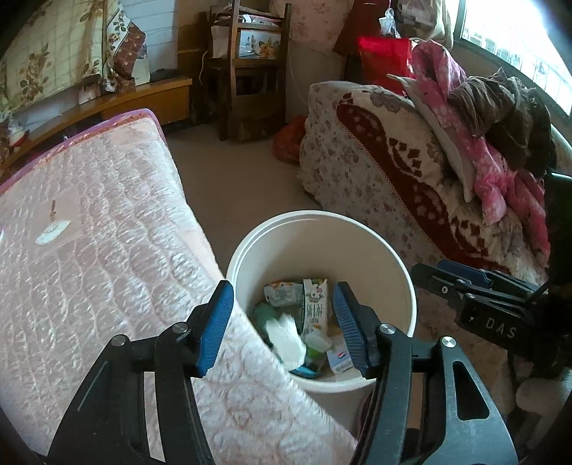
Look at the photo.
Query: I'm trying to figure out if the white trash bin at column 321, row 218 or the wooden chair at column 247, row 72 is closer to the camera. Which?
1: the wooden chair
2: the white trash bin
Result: 2
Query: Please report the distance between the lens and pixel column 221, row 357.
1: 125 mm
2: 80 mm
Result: 1
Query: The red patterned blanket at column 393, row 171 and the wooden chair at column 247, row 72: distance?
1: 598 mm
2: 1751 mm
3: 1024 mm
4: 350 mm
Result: 3
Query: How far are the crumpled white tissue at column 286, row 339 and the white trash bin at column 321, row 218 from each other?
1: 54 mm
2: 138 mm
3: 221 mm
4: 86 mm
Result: 3
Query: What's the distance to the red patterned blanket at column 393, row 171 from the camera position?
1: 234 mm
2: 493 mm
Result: 2
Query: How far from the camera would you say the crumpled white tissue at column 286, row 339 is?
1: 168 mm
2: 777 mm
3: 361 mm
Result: 3
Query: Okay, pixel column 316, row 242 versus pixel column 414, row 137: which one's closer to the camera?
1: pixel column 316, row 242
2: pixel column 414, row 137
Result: 1
